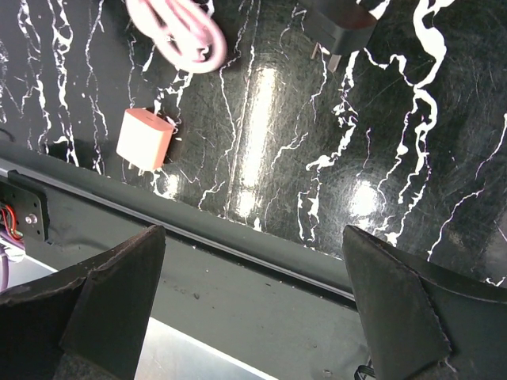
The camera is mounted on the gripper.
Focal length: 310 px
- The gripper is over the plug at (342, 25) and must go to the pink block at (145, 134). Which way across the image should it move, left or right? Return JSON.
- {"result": "left"}
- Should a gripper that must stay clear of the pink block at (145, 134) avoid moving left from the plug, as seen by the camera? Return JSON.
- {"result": "yes"}
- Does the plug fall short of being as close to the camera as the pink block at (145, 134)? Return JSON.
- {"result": "no"}
